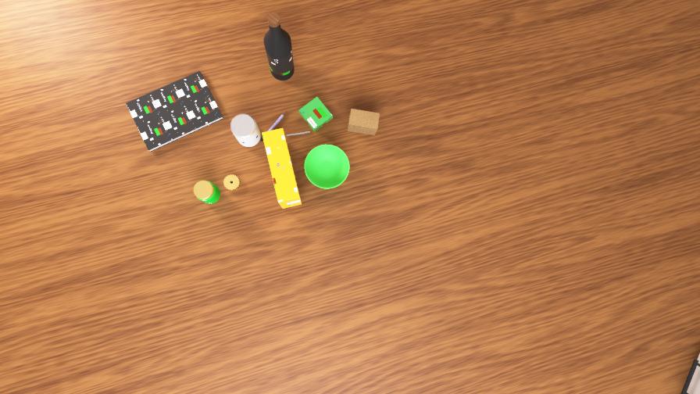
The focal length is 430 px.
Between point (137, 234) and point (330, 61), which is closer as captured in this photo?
point (137, 234)

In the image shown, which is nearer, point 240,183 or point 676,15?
point 240,183

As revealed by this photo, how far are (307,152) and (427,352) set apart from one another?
72.1 cm

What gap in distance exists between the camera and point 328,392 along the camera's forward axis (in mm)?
1257

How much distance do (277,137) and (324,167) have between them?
215 mm

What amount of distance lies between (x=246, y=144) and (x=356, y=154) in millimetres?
343

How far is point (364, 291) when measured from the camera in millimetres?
1305

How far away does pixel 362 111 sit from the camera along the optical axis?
1306mm

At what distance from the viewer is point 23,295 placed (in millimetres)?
1226

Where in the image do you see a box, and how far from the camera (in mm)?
(316, 114), 1338 mm

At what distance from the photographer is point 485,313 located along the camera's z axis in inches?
52.19

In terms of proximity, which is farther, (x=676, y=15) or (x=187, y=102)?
(x=676, y=15)

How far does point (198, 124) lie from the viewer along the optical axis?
1.32 m

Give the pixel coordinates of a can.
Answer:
(245, 130)

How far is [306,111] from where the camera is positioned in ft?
4.39

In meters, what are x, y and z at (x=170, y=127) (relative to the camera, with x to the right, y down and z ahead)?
(-0.550, -0.214, 1.308)

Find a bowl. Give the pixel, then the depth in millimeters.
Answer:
(326, 166), 1344 millimeters

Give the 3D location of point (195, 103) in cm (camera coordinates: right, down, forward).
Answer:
(-47.9, -29.0, 132.4)

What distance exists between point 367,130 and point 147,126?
675 mm

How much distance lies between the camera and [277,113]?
1.36 meters
